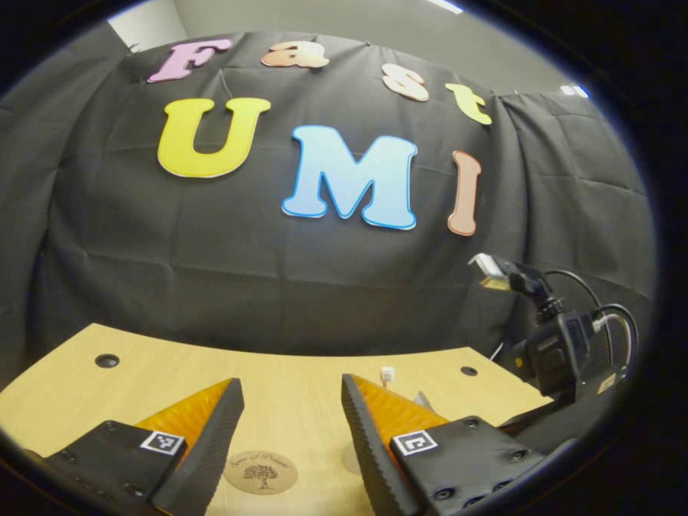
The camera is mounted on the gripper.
Given the spot at (x=167, y=298) and the spot at (x=440, y=357), the farther one from the lens is the spot at (x=440, y=357).
When the spot at (x=462, y=117) and the spot at (x=133, y=134) are compared by distance to the camera, the closer is the spot at (x=133, y=134).
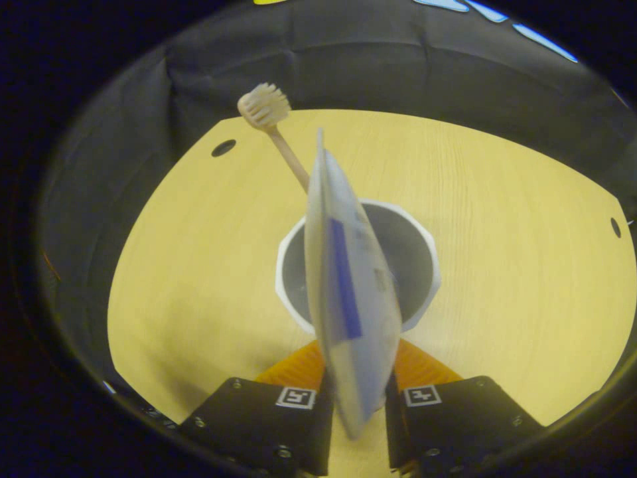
Given the spot at (x=397, y=396) and the spot at (x=467, y=231), the farther one from the lens is the spot at (x=467, y=231).
When the spot at (x=260, y=337) and the spot at (x=214, y=224) are compared by distance to the camera, the closer is the spot at (x=260, y=337).
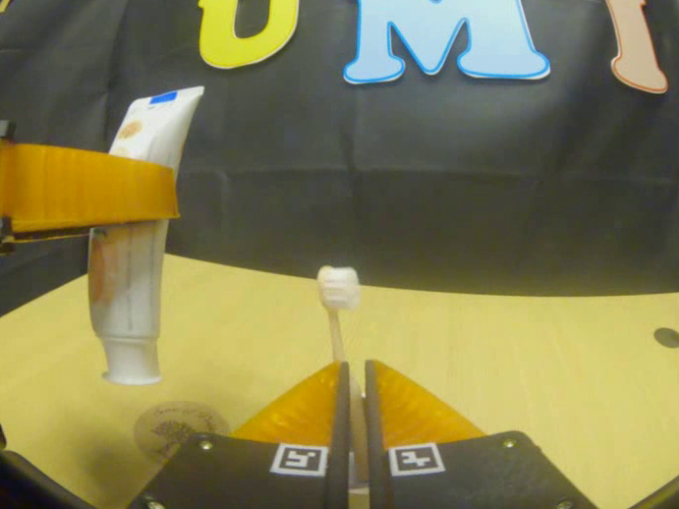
Given the spot at (x=251, y=368) and the toothbrush at pixel (x=337, y=299), the farther one from the lens is the spot at (x=251, y=368).
When the spot at (x=254, y=148) and the spot at (x=504, y=260) are compared by distance to the camera, the closer is the spot at (x=504, y=260).
